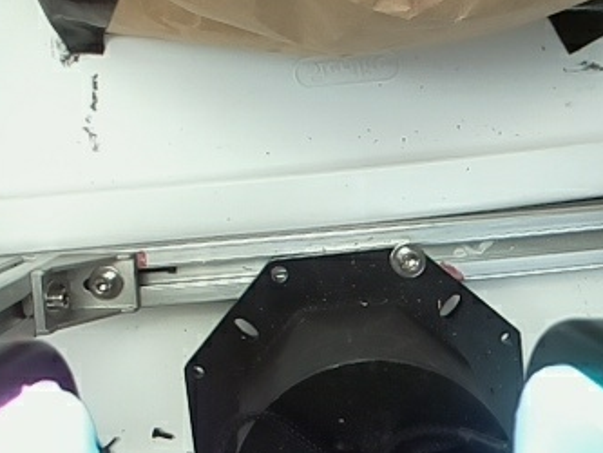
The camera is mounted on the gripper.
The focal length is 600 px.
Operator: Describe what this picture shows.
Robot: A black angular plate with a round center sits against a silver metal rail with a bolted corner bracket, with brown paper-like material held by black tape at the top and gripper fingertips at the lower edges.
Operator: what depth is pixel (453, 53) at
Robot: 11.2 in.
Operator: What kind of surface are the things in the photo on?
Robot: They are on a white surface with some small dark specks and marks.
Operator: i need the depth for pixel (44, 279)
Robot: 10.8 in.
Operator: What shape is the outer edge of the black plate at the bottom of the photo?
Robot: It has straight, angled sides, like part of an octagon.
